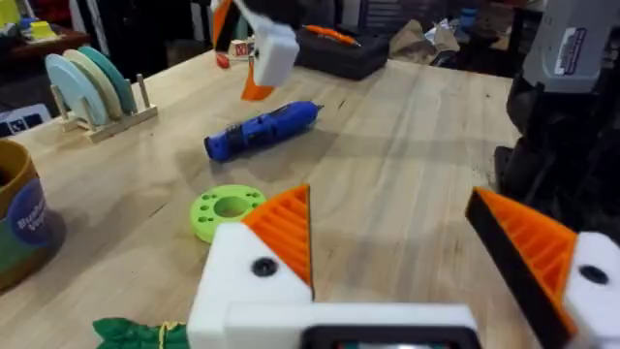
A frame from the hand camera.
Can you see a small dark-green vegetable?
yes
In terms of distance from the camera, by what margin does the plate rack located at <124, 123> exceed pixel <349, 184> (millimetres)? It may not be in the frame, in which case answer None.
Roughly 94 mm farther from the camera.
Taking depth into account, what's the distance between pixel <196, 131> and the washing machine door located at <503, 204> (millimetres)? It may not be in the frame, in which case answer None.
None
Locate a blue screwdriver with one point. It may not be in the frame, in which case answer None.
<262, 131>
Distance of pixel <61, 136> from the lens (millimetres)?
551 mm or so.
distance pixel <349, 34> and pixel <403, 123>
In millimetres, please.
It's about 358 mm.
